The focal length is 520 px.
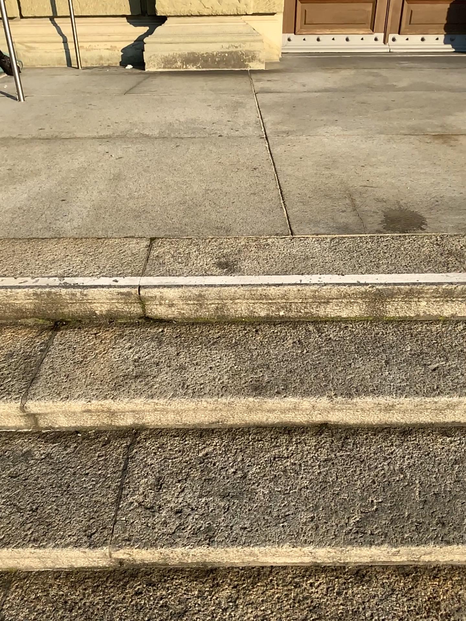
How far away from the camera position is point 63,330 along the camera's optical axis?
1521 millimetres

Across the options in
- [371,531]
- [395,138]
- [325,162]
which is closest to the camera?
[371,531]

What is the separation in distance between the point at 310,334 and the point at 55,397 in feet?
2.34

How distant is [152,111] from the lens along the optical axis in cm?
357

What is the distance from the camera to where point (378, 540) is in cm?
110

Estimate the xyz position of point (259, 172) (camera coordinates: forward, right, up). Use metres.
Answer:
(2.33, 0.13, 0.60)

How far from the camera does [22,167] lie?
8.07ft

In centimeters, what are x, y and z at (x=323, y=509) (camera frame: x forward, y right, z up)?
(115, 20, -46)

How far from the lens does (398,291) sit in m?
1.50

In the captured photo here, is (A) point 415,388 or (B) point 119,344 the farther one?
(B) point 119,344

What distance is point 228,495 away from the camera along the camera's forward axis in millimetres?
1183

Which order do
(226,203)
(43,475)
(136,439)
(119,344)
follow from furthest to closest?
(226,203) > (119,344) > (136,439) > (43,475)

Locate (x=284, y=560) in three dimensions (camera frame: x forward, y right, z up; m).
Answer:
(1.17, 0.12, -0.58)

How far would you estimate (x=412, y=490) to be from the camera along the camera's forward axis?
1.19m

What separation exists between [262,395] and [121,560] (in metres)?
0.50

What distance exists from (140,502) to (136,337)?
48 cm

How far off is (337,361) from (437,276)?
1.30 ft

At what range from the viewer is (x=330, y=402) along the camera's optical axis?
1310 mm

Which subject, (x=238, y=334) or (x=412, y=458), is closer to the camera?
(x=412, y=458)

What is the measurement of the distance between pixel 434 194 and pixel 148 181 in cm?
119

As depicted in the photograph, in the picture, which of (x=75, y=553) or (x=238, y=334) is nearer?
(x=75, y=553)

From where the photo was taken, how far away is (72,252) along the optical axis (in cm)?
165

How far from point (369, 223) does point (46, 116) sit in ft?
8.45
